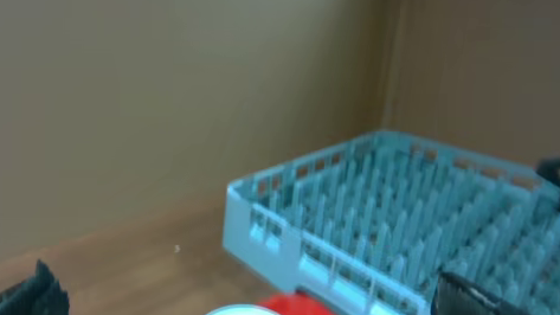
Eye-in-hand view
[request] distance between the spot at pixel [321, 20] and the spot at pixel [294, 55] (metres)? A rough figure will do. Use a full sentence.
[reply] The 3D distance between the spot at pixel [321, 20] and the spot at pixel [294, 55] comes to 0.11 m.
[request] Between the spot at pixel [89, 27] and the spot at pixel [394, 6], how far is it (metres)? A rough figure will do. Use a full sentence.
[reply] The direct distance between the spot at pixel [394, 6] and the spot at pixel [89, 27] works out to 0.78 m.
[request] Could you work out the distance between the spot at pixel [12, 297] and the spot at pixel [369, 236] (metres)? A rough figure will do. Use a full sentence.
[reply] The straight-line distance between the spot at pixel [12, 297] and the spot at pixel [369, 236] is 0.60 m.
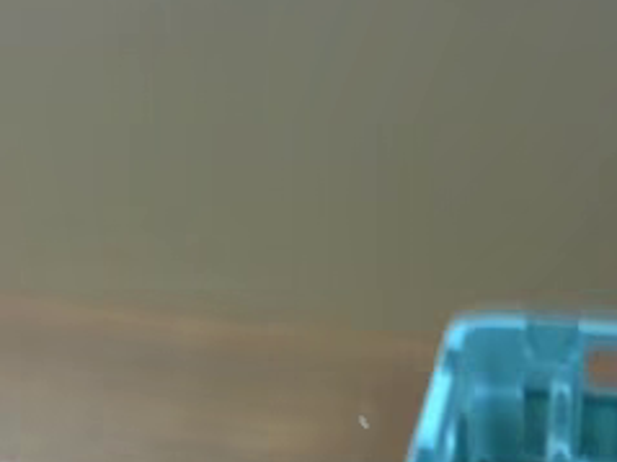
[request] distance between the spot at pixel [282, 403] and the spot at pixel [290, 192] (metres)? A rough figure will do. Use a full sentence.
[reply] The 3D distance between the spot at pixel [282, 403] and the spot at pixel [290, 192] comes to 0.17 m.
[request] Between the spot at pixel [73, 96] and the spot at pixel [331, 383], how far is it (metres)? A rough figure will do. Use a full sentence.
[reply] The direct distance between the spot at pixel [331, 383] and the spot at pixel [73, 96] works out to 0.33 m.
[request] Could you work out the distance between the spot at pixel [156, 42] and the spot at pixel [55, 99] (metres)? A rough figure will do. Use a full sentence.
[reply] The straight-line distance between the spot at pixel [156, 42] and the spot at pixel [55, 99] is 0.11 m.
